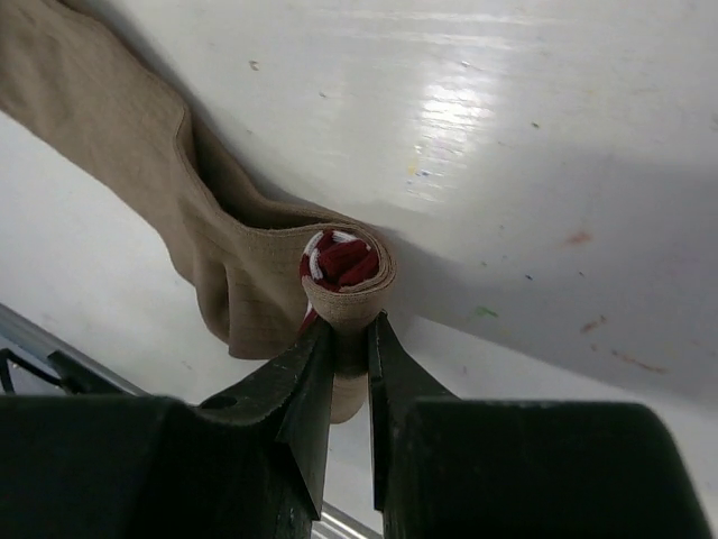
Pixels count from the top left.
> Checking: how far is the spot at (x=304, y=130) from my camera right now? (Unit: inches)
5.3
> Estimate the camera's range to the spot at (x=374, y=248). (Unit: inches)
5.4
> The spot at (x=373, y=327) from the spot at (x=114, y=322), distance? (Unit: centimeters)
27.6
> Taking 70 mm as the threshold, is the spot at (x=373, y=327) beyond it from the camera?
yes
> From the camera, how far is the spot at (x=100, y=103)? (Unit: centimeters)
17.2
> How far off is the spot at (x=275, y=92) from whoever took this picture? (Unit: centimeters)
13.3
